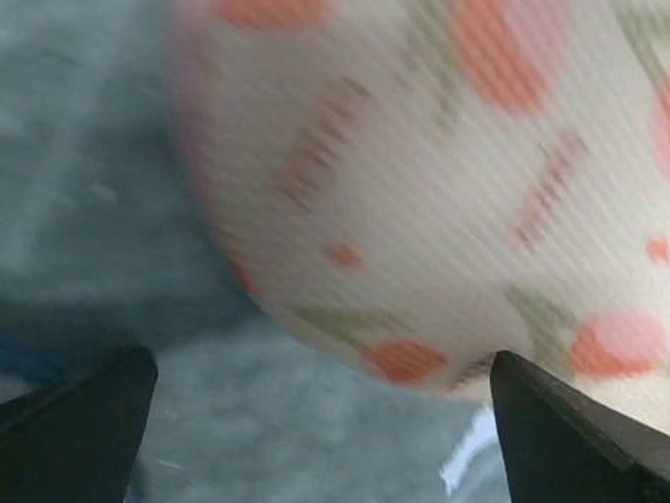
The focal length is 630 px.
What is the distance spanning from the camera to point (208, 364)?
0.159 meters

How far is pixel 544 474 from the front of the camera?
106mm

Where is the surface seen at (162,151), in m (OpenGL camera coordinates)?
(-0.036, 0.020, -0.132)

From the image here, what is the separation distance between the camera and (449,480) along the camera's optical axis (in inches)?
8.62

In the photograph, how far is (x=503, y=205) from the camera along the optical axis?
118mm

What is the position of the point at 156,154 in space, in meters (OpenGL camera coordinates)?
(-0.037, 0.020, -0.132)

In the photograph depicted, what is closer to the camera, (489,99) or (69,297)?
(489,99)

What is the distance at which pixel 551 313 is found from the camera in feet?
0.434

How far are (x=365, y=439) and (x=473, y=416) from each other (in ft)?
0.131

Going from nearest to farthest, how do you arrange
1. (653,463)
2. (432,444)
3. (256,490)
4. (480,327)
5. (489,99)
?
(653,463) → (489,99) → (480,327) → (256,490) → (432,444)

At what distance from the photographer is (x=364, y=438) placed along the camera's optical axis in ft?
0.632

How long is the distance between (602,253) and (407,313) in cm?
4.2

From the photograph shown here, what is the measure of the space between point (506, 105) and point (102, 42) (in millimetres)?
75

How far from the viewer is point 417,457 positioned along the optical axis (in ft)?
0.677

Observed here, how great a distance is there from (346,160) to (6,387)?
9.1cm

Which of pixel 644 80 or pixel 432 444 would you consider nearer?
pixel 644 80

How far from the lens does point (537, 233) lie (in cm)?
12.1

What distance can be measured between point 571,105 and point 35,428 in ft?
0.342

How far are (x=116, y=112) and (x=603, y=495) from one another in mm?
108

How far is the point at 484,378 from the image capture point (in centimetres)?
14.5

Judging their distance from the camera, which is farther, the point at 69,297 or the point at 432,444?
the point at 432,444

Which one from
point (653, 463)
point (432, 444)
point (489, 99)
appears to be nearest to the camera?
point (653, 463)

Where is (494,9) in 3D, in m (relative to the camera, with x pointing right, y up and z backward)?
(0.026, 0.040, -0.105)
